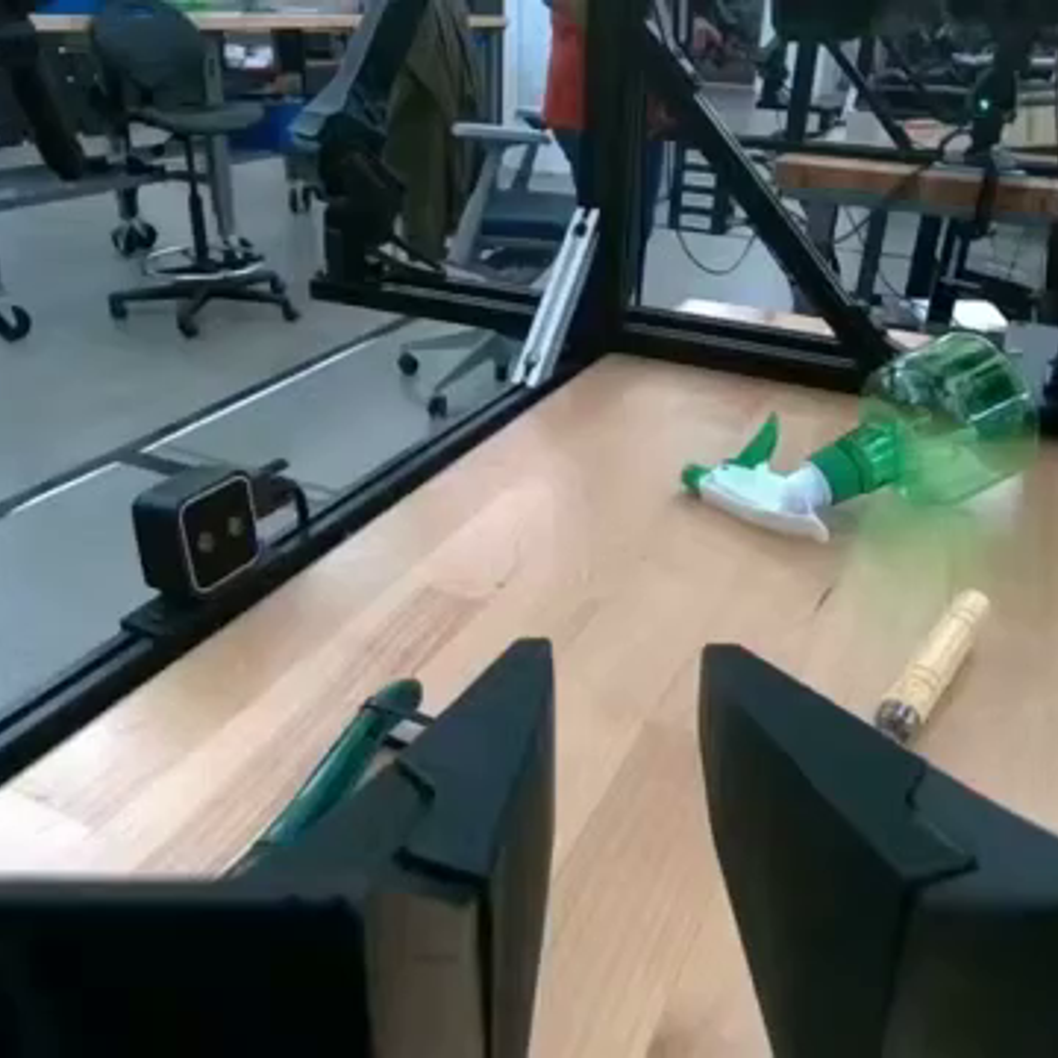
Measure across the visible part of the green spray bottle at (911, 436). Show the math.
Real span ≈ 16.4 cm
Edge pixels: (744, 519), (1024, 382)
Span in pixels = sqrt((1024 - 744)^2 + (519 - 382)^2) = 312 px
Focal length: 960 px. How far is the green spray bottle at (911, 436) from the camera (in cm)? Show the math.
Depth = focal length * real span / span in pixels = 960 * 16.4 / 312 = 50.5 cm
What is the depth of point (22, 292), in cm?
379.8
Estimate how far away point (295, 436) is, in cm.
263.4
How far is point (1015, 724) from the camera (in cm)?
36.9
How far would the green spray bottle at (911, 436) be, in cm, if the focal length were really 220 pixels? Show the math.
Depth = focal length * real span / span in pixels = 220 * 16.4 / 312 = 11.6 cm
